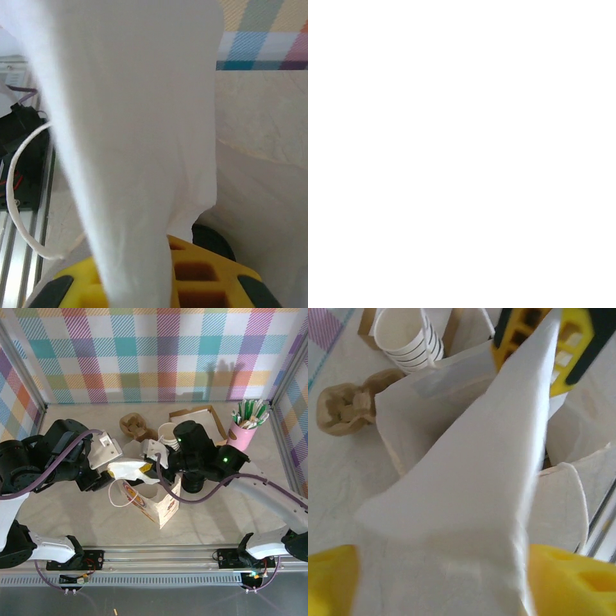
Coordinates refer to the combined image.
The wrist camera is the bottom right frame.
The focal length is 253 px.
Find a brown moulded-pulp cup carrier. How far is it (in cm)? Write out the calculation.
Position in the image: (347, 407)
Edges: (356, 383), (368, 423)
Size in pixels = √((368 - 356)² + (423 - 383)²) = 42 px
Actual size ≈ 9.1 cm
Distance = focal length · actual size / size in pixels = 253 · 9.1 / 42 = 54.8 cm
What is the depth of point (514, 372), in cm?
9.9
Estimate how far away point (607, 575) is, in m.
0.067
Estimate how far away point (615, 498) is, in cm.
40.8
